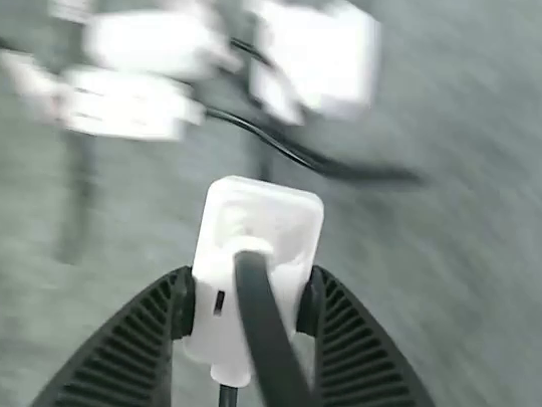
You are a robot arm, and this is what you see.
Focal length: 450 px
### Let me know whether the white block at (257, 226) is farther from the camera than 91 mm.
Yes.

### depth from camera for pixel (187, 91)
Maybe 243 mm.

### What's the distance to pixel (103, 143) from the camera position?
237 mm or so.

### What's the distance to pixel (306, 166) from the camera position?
Roughly 245 mm.

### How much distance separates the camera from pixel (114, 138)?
238 mm, roughly.

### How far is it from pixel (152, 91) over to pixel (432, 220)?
I'd say 166 mm.

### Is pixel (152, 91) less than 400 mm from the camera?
Yes.

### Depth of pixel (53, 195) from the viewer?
About 234 mm from the camera.

